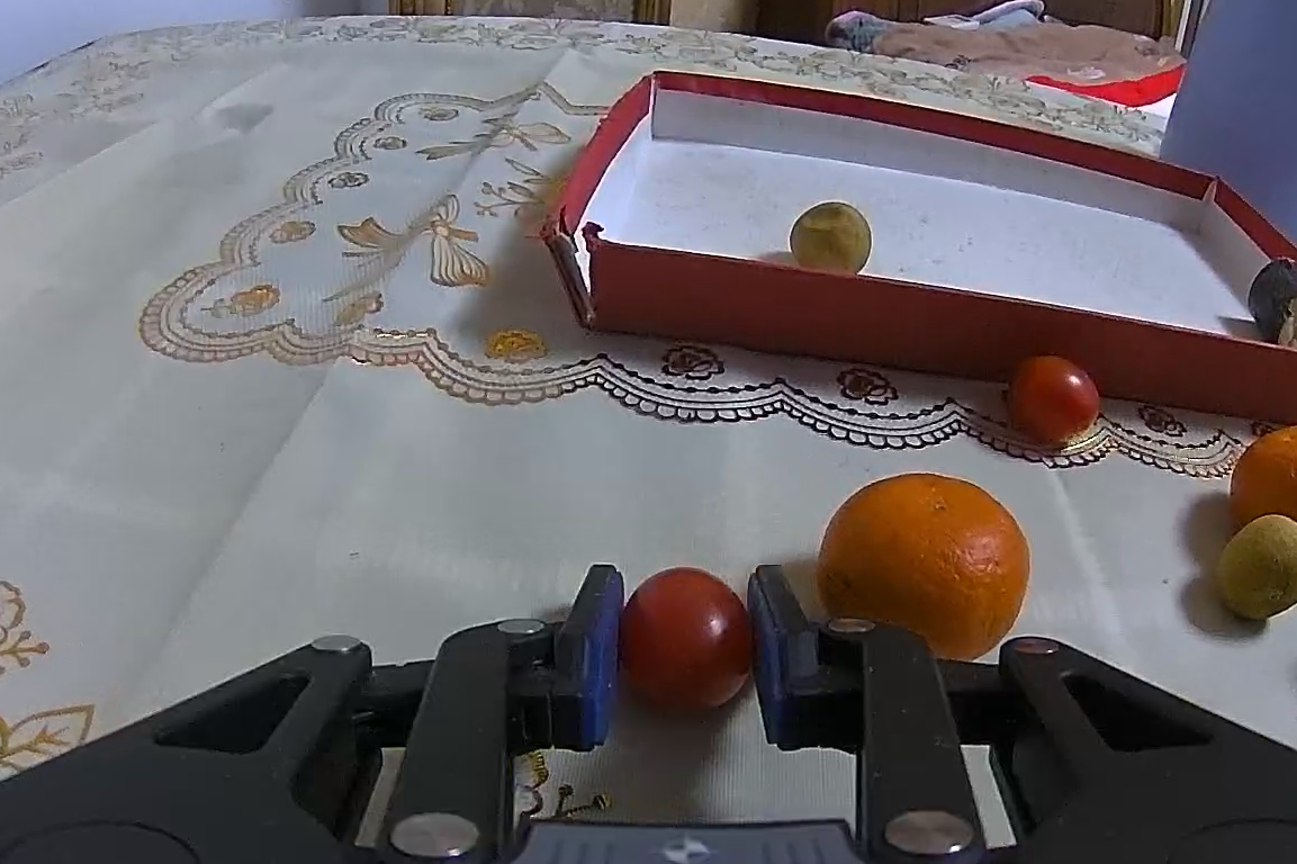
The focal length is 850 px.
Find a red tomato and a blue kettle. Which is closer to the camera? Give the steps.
Red tomato: at (682, 633), depth ~ 13.3 cm
Blue kettle: at (1282, 96), depth ~ 39.8 cm
Depths: 13.3 < 39.8
Closer: red tomato
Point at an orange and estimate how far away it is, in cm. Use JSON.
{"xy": [919, 552], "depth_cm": 15.4}
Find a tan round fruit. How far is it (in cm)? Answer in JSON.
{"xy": [1269, 558], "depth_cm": 17.3}
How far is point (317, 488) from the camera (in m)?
0.188
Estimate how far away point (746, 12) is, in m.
1.263
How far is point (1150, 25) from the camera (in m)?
2.143
